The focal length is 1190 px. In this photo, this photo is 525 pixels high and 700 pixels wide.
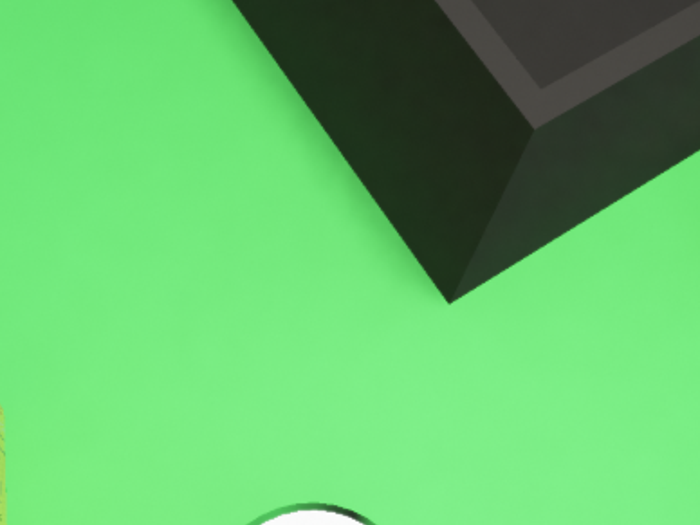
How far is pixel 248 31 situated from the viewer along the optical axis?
0.591m

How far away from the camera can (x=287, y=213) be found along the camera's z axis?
556 millimetres

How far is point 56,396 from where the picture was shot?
515 mm

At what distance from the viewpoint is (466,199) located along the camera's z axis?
0.467m

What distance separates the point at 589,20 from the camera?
0.609 m

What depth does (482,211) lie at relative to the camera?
46.0cm

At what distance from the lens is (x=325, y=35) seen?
0.510 meters
